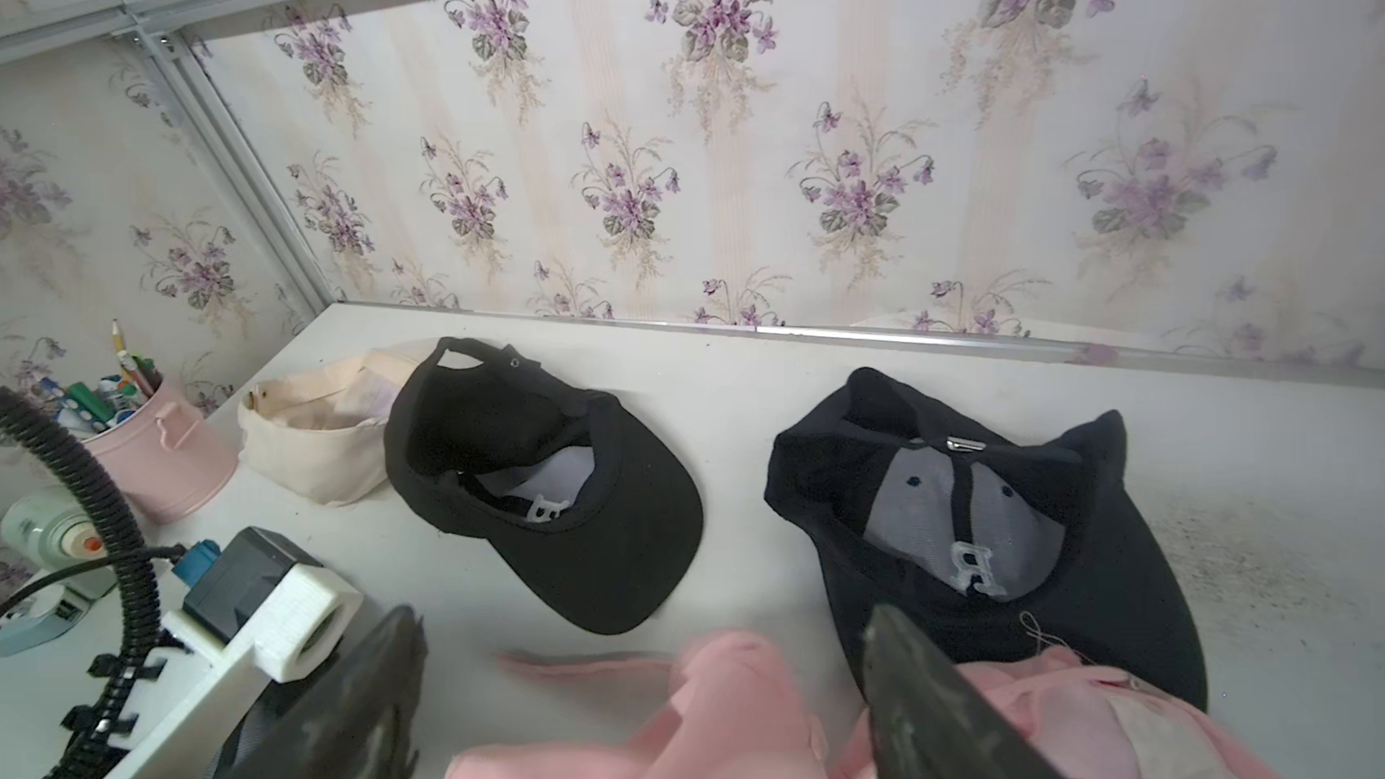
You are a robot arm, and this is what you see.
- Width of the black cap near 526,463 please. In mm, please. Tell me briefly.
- My estimate is 246 mm.
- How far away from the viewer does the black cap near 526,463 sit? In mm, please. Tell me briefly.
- About 499 mm.
